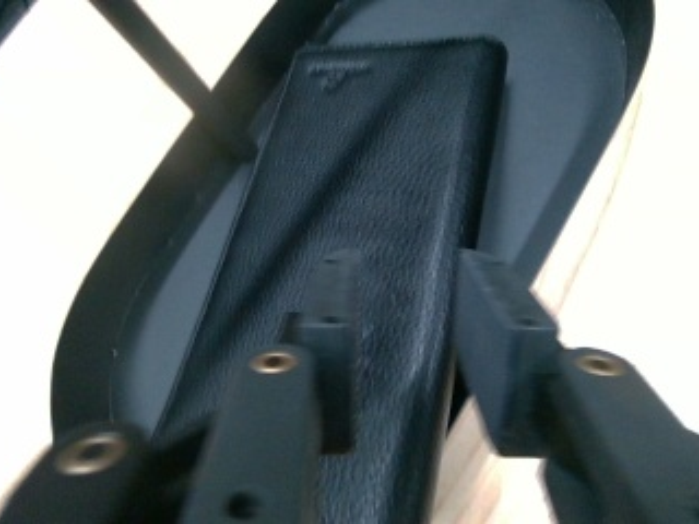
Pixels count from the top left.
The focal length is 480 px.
Input: Which is further into the scene, the spot at (212,269) or the spot at (398,483)?
Output: spot at (212,269)
Input: Where in the image do you see a black wallet, and how far from the camera (in metres)? If it isn't there, say "missing".
Output: (381,197), 0.169 m
